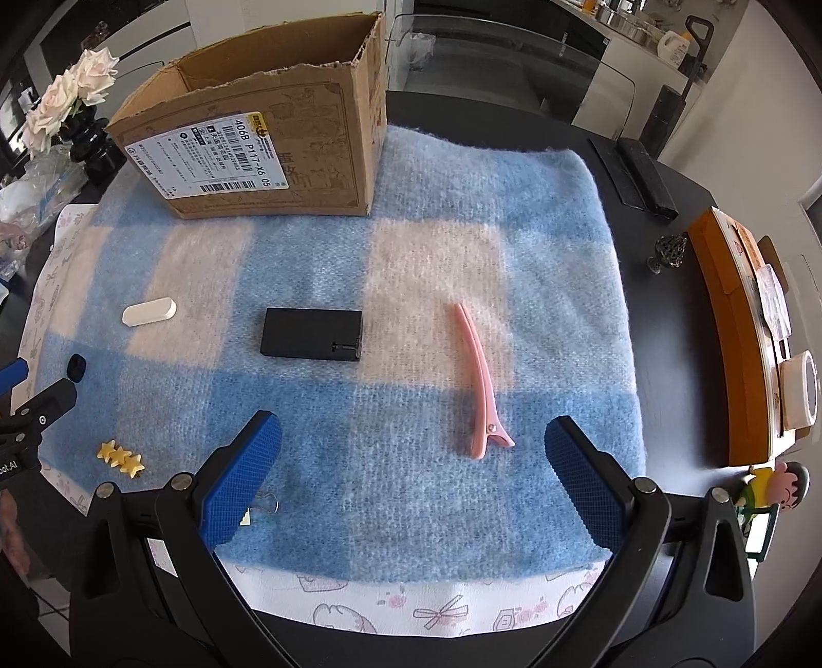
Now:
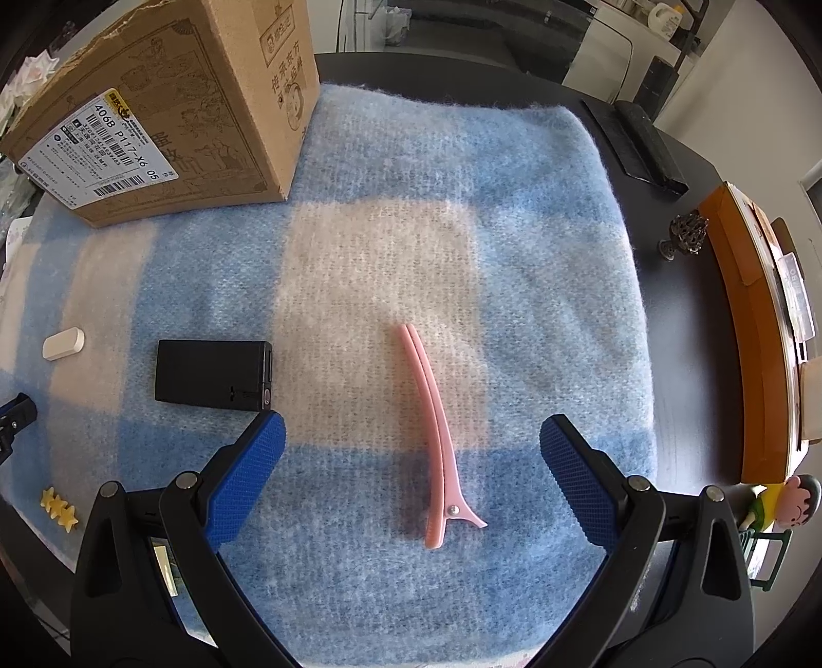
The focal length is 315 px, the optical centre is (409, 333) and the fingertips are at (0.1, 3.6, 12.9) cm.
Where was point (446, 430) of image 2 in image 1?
[487, 374]
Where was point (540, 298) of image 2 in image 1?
[548, 293]
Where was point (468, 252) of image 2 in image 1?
[499, 260]
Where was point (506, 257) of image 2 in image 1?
[525, 264]
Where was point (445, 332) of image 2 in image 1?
[484, 312]
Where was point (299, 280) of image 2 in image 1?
[382, 272]
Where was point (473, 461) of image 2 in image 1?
[503, 399]
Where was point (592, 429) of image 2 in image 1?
[587, 385]
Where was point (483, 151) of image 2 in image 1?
[509, 188]
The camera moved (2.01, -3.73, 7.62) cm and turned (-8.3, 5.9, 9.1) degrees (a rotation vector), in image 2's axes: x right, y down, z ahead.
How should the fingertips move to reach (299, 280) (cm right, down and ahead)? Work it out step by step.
Same point in image 1: (382, 272)
Lens distortion: too large to triangulate
Depth by eye ≈ 15.0 cm
Right of the camera ≈ -5.5 cm
Down from the camera ≈ -2.6 cm
From the fingertips = (right, down, depth) − fingertips = (-5.5, -2.6, 15.0) − (0.1, 3.6, 12.9) = (-5.6, -6.2, 2.1) cm
Between the fingers? no
